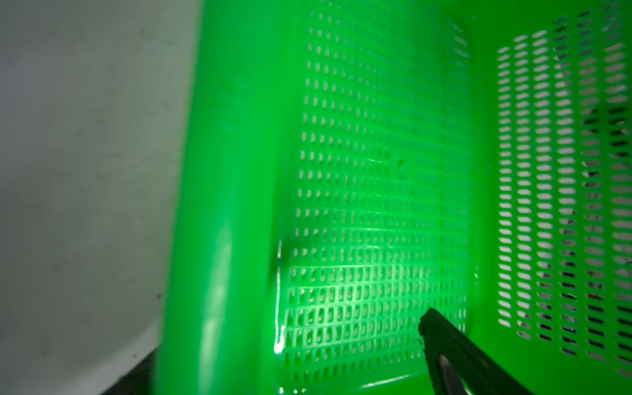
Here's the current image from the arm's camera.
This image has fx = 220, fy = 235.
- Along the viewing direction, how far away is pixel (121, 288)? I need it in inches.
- Pixel (121, 288) sits about 4.1 in away.
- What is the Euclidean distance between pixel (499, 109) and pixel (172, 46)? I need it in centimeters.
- Somewhere around 24.1 cm.
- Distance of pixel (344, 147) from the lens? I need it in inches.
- Roughly 5.8 in.
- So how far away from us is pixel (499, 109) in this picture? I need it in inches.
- Estimated at 7.4 in.
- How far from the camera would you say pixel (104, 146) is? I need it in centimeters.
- Its depth is about 10.4 cm.
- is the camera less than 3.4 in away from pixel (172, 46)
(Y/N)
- N
